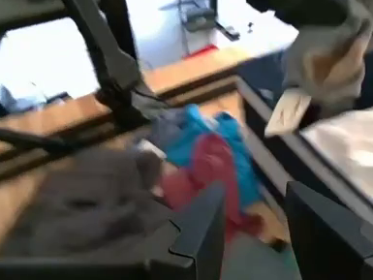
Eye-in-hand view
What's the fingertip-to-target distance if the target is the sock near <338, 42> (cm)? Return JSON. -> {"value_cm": 17.4}
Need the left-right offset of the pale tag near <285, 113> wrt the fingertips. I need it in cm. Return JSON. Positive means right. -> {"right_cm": 3.8}
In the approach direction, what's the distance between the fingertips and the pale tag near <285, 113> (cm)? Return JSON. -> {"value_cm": 16.0}
